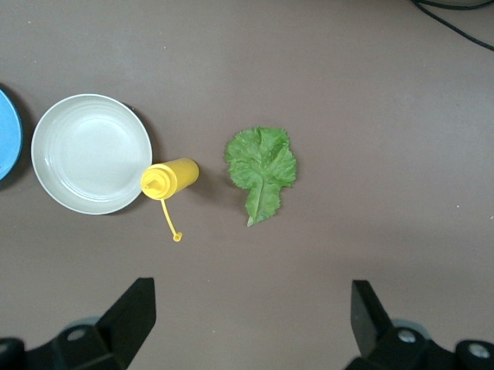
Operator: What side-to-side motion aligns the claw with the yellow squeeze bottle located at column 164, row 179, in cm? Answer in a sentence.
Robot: Compared with the fingertips, the yellow squeeze bottle located at column 164, row 179 sits off to the side by 13.2 centimetres left.
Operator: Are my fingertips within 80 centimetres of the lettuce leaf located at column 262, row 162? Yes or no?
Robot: yes
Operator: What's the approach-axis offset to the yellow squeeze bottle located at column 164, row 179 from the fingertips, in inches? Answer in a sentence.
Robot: Moving straight along its axis, the tool tip reaches the level of the yellow squeeze bottle located at column 164, row 179 after 10.5 inches.
